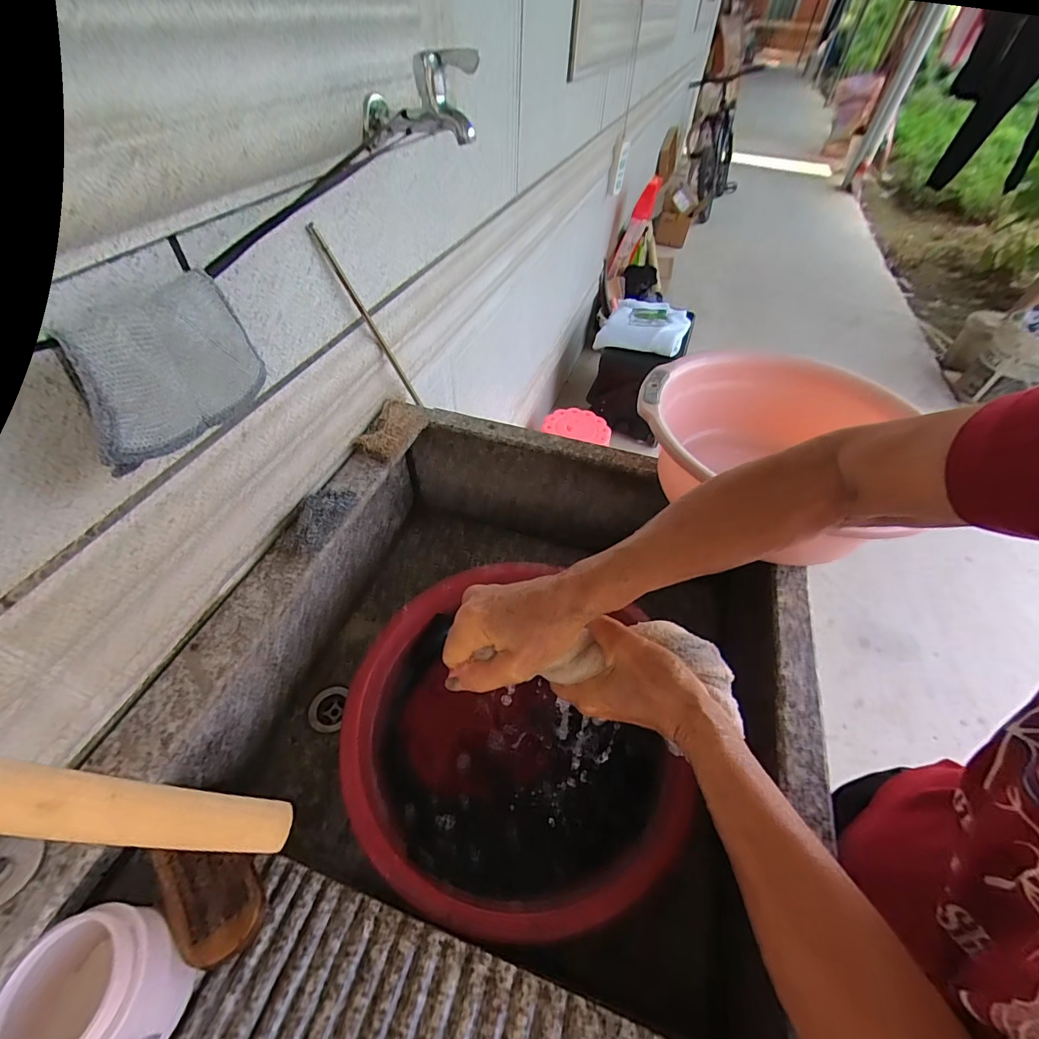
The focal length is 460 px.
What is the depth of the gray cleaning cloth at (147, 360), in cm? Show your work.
Endpoints: (84, 403), (245, 331)
Physical size ≈ 11.8 cm
Size in the image = sqrt((245 - 84)^2 + (403 - 331)^2) = 176 px
Distance from the camera = focal length * physical size / size in the image = 460 * 11.8 / 176 = 30.8 cm
